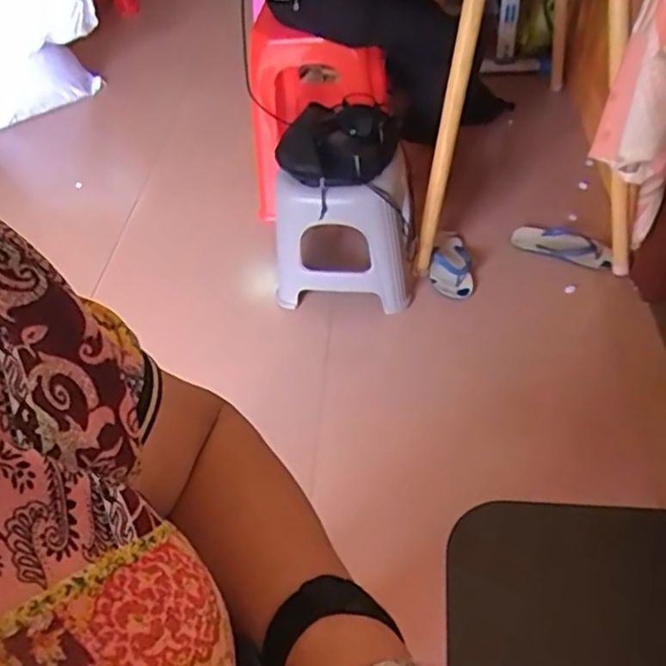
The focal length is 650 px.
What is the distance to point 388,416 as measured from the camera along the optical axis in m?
1.482

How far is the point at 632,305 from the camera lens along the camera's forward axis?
144.8 centimetres

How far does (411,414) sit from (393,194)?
1.620ft

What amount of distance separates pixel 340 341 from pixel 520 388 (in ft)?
1.360

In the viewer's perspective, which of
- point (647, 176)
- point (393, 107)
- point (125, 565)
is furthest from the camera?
point (393, 107)

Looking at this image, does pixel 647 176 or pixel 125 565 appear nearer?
pixel 125 565

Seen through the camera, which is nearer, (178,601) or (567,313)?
(178,601)

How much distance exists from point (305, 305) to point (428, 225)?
34.3 centimetres

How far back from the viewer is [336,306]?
1.482 metres

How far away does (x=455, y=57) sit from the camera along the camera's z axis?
1.282 meters

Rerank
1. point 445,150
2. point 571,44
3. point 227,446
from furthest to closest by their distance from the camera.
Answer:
1. point 571,44
2. point 445,150
3. point 227,446

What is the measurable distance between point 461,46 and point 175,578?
1.263 m

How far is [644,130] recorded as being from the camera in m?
1.085

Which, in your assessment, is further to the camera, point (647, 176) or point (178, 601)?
point (647, 176)

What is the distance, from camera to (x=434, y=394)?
4.820ft

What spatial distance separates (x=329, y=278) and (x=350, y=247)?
0.600ft

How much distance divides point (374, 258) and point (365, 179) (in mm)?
169

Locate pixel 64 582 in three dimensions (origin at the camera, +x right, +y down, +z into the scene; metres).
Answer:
(-0.086, 0.080, 0.208)

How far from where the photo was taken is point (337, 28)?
137.3 cm

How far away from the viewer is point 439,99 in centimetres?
141.1

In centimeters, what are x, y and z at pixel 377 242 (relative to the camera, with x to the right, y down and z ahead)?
(9.1, -18.6, 133.3)

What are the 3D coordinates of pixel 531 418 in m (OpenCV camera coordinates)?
(0.430, 0.186, 1.407)

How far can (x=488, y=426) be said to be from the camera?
57.40 inches
